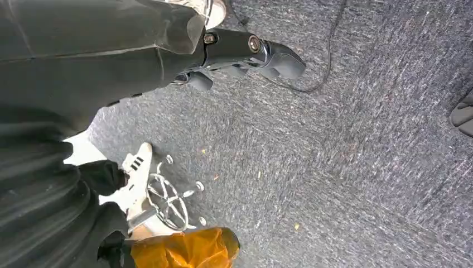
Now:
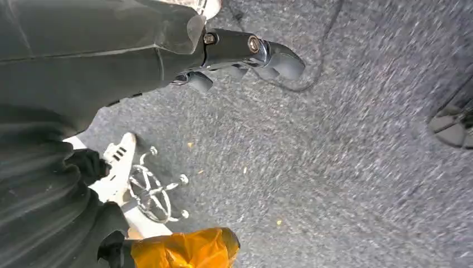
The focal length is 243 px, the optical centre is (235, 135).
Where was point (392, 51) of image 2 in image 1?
[404, 43]
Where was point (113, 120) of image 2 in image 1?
[130, 131]
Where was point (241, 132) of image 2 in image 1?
[254, 136]
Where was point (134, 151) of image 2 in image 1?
[151, 160]
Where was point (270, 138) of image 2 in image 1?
[283, 141]
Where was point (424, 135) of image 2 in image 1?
[445, 129]
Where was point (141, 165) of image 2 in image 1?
[158, 174]
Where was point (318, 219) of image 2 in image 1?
[337, 222]
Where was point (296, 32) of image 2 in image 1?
[302, 32]
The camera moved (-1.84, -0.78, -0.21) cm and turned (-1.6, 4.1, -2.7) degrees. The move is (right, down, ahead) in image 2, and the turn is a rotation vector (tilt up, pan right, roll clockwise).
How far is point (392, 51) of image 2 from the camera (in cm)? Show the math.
Same point in image 1: (404, 43)
Lens distortion: small
With the camera's turn undone = (404, 43) rotated by (1.6, -4.1, 2.7) degrees = (385, 47)
Parallax in x = 385 - 392 = -7 px, too small to triangulate
Estimated depth ≈ 53.4 cm
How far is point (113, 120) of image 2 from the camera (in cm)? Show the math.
Same point in image 1: (130, 131)
Lens distortion: small
With the camera's turn undone = (130, 131) rotated by (1.6, -4.1, 2.7) degrees = (109, 118)
Parallax in x = 109 - 113 = -4 px, too small to triangulate
Estimated depth ≈ 138.5 cm
